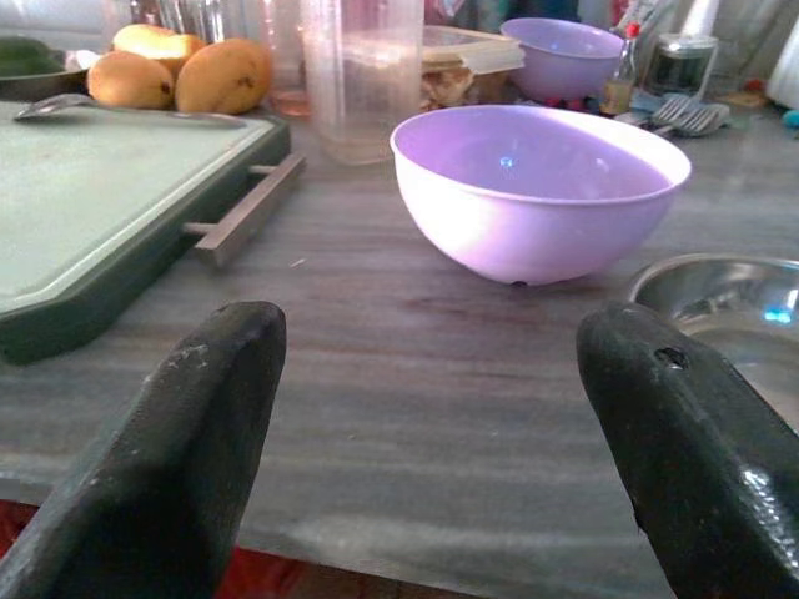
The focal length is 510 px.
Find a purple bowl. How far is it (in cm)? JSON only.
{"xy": [541, 189], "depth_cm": 28.7}
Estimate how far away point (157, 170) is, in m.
0.317
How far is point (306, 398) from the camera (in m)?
0.187
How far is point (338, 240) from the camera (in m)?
0.285
